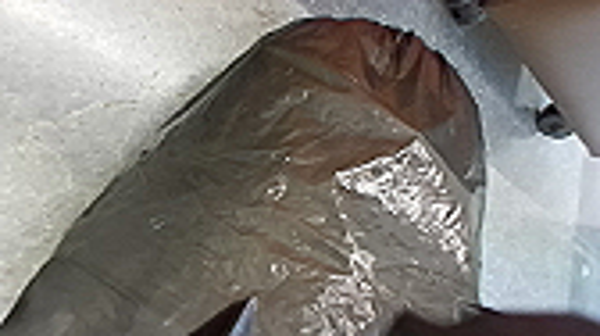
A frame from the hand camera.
- Euclidean distance the surface at column 166, row 69 to the surface at column 280, row 173: 20.1 centimetres
- nearer the camera, the surface at column 166, row 94 or the surface at column 123, row 212: The surface at column 123, row 212
- the surface at column 280, row 173 distance from viewpoint: 17.0 centimetres
